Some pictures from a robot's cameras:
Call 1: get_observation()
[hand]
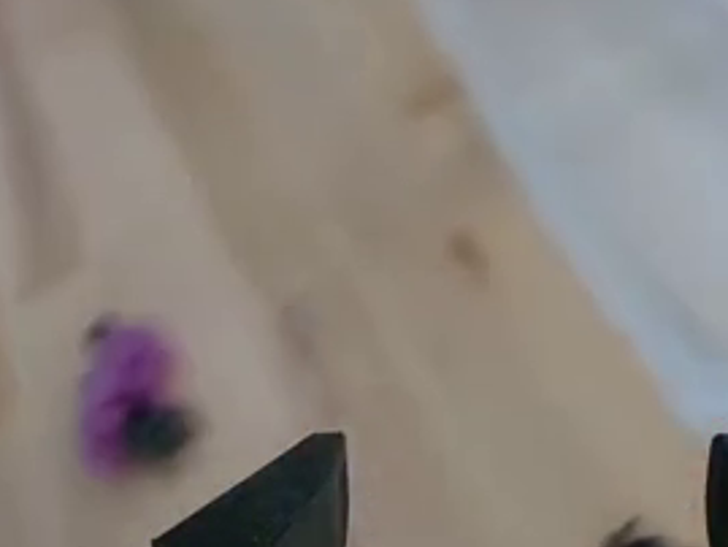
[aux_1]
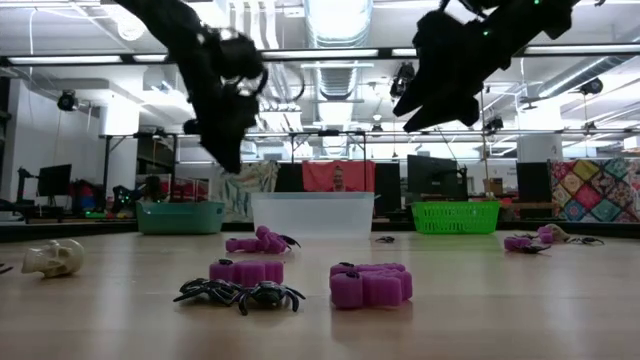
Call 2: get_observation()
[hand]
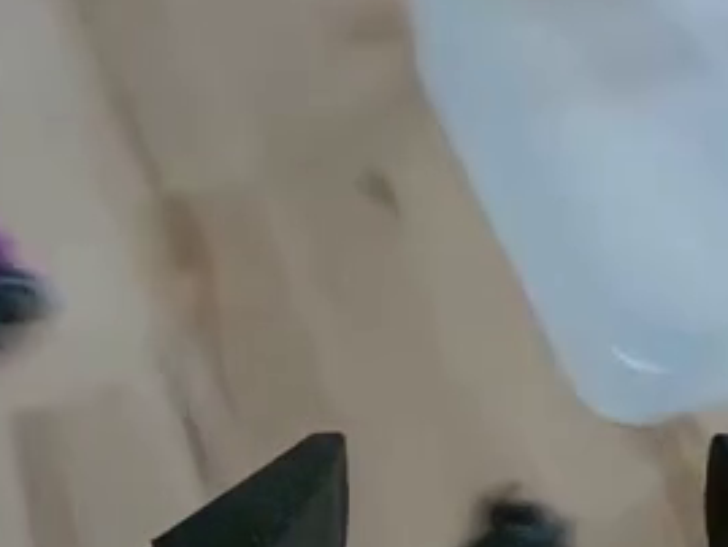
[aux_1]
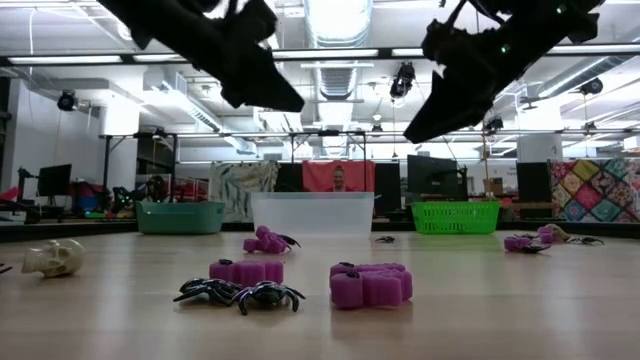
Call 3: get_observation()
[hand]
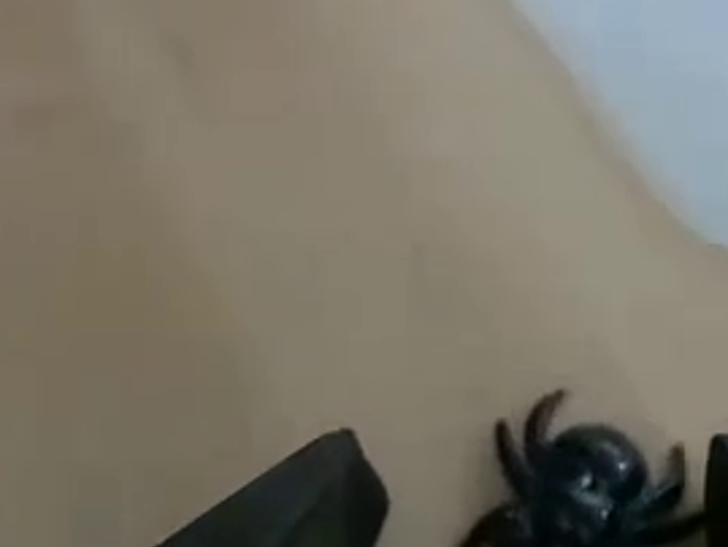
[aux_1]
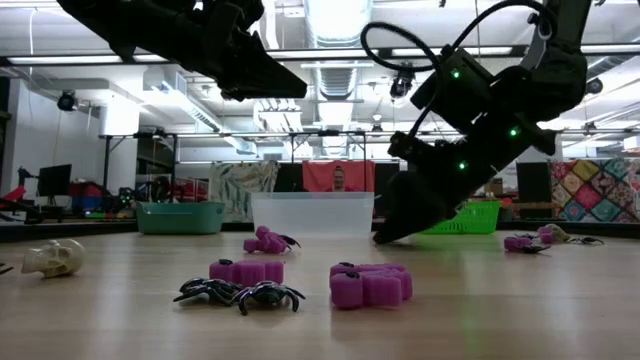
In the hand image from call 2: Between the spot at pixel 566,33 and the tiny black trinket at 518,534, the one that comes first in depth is the tiny black trinket at 518,534.
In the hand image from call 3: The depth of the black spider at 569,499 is 10.4 cm.
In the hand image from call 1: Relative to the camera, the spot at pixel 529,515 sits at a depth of 25.7 cm.
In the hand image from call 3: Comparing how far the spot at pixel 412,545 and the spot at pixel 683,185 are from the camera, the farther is the spot at pixel 683,185.
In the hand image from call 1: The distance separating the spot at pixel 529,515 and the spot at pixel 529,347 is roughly 5.7 cm.
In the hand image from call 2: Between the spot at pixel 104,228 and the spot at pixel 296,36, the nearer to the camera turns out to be the spot at pixel 104,228.
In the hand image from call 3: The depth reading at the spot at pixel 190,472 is 10.8 cm.
